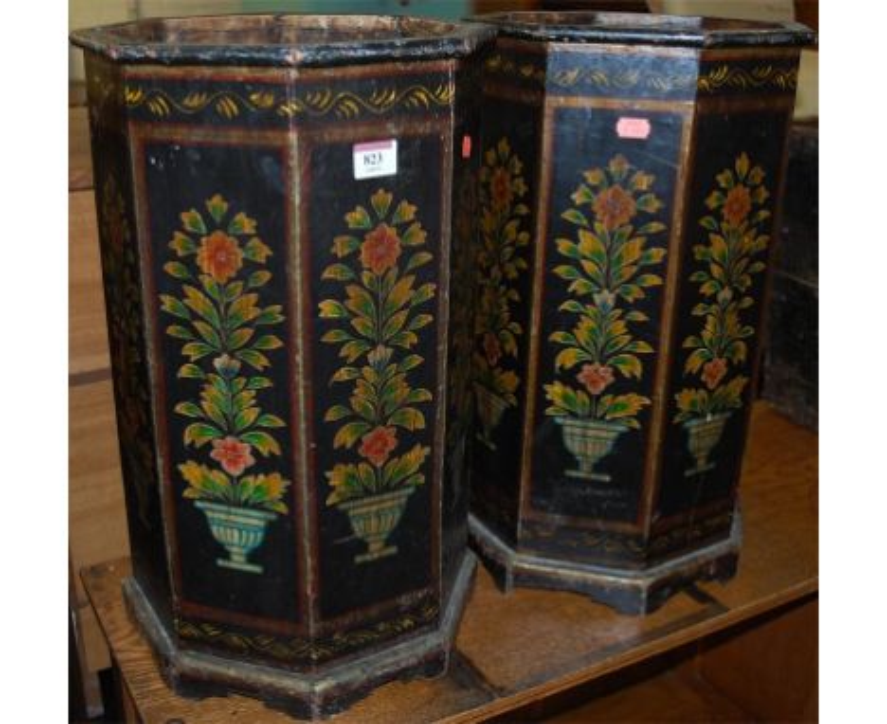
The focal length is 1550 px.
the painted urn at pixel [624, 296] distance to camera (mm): 1275
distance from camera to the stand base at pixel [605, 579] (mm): 1366
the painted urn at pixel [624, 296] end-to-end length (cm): 48
